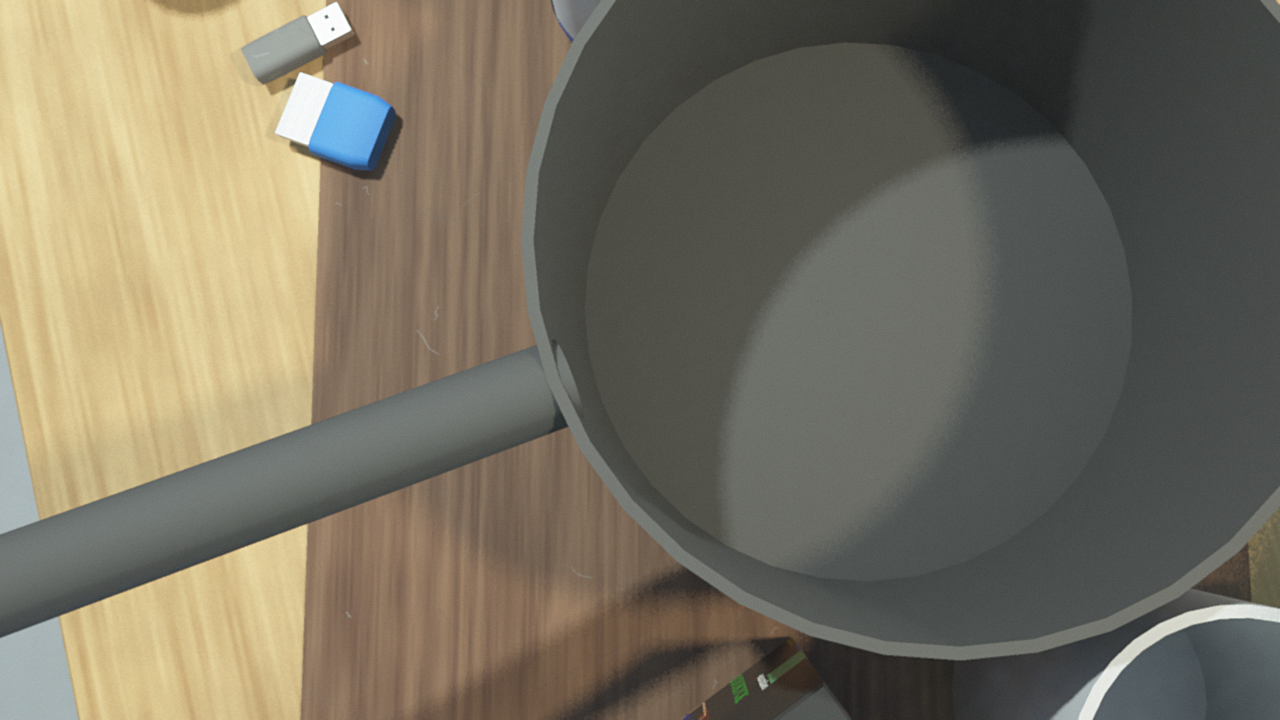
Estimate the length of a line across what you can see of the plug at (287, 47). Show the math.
Real size ≈ 3.7 cm
Endpoints: (250, 67), (345, 18)
Apparent size = sqrt((345 - 250)^2 + (67 - 18)^2) = 107 px
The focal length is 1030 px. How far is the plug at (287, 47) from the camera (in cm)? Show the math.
Distance = focal length * real size / apparent size = 1030 * 3.7 / 107 = 35.6 cm
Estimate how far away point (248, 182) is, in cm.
37.3
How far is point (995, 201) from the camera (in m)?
0.36
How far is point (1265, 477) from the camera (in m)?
0.24
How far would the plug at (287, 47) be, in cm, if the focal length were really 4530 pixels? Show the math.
Distance = focal length * real size / apparent size = 4530 * 3.7 / 107 = 156.6 cm
